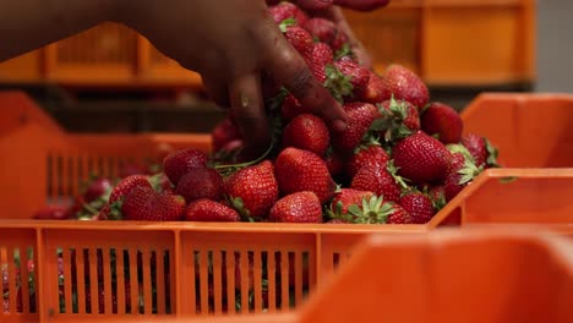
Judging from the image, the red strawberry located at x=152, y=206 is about 4 centimeters long.
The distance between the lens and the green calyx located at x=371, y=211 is 87 centimeters.
